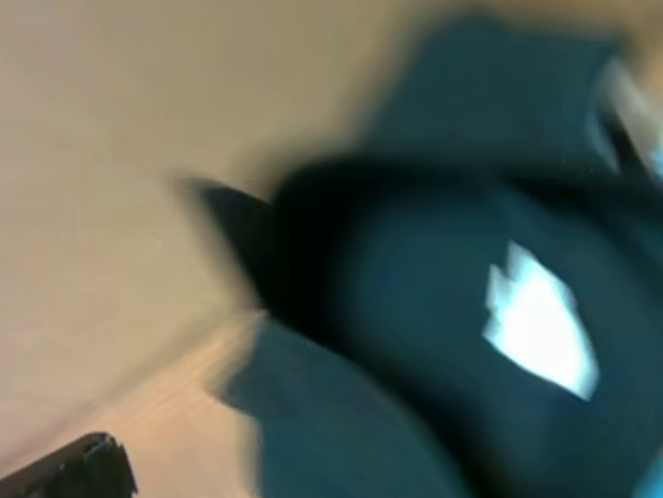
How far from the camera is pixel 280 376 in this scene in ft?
1.022

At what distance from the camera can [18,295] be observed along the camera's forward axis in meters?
0.461

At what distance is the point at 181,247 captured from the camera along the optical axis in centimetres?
47.8

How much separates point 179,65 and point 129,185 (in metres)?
0.088

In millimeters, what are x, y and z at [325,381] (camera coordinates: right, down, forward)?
(-1, 54, 291)

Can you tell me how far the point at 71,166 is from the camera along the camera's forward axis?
0.387m

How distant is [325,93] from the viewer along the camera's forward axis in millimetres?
405

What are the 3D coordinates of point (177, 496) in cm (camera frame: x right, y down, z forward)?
(-10.4, 17.3, 51.9)

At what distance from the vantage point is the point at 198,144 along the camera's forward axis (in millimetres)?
405

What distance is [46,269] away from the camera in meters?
0.448

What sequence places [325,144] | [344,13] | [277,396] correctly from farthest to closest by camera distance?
1. [325,144]
2. [344,13]
3. [277,396]

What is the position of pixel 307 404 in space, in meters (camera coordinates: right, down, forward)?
(-0.008, 0.064, 0.298)

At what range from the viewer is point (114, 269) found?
47.3 centimetres

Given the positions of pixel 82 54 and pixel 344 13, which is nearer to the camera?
pixel 82 54

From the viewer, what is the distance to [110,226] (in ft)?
1.436

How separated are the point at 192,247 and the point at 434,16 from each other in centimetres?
22.0

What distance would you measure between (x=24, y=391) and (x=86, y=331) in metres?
0.081

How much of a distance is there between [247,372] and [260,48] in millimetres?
162

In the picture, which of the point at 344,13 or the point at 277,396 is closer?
the point at 277,396

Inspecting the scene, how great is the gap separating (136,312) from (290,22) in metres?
0.257

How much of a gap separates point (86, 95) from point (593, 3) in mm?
303

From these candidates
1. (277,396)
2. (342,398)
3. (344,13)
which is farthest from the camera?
(344,13)

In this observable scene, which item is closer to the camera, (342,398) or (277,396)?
(342,398)
